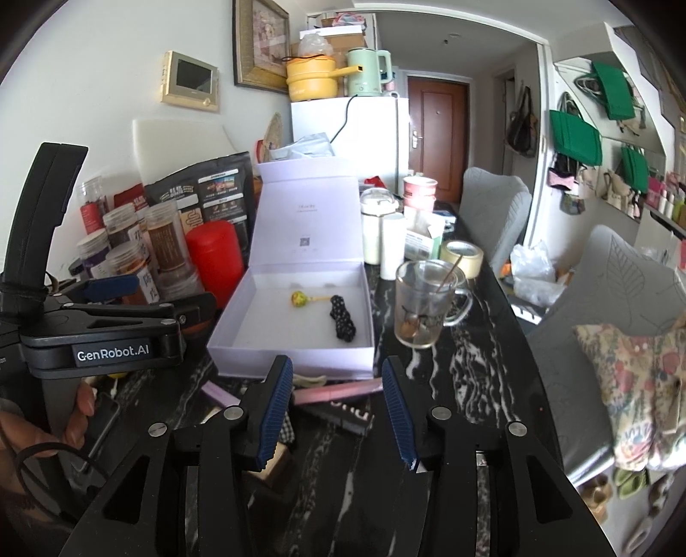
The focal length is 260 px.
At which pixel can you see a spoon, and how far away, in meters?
(449, 274), 0.351 meters

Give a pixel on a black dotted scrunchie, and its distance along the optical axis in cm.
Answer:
[342,318], 41.2 cm

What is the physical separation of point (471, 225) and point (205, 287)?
2.764 feet

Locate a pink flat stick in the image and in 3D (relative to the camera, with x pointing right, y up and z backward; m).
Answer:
[339,392], at (0.003, -0.115, -0.289)

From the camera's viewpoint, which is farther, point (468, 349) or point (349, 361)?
point (468, 349)

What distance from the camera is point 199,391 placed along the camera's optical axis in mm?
323

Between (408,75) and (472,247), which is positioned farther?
(408,75)

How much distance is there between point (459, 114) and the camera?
2.85 m

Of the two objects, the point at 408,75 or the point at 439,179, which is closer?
the point at 408,75

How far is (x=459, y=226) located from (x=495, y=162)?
2.61 m

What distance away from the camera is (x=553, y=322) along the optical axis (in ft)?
1.49

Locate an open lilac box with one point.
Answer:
[240, 339]

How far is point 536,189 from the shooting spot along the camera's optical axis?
142.9 cm

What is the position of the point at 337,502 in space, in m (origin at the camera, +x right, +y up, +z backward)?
(0.000, -0.212, -0.205)

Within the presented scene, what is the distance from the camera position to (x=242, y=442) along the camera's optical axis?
0.07 meters

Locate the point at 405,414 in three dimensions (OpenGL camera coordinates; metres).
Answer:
(0.022, -0.040, -0.079)

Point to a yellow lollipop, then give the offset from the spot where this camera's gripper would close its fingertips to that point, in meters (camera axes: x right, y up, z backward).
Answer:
(299, 298), offset (-0.067, 0.026, -0.333)

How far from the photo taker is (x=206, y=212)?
1.578 ft

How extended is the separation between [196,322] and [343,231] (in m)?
0.41

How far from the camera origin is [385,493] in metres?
0.21

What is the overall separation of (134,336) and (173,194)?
491 millimetres

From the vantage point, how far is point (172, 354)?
0.317 ft
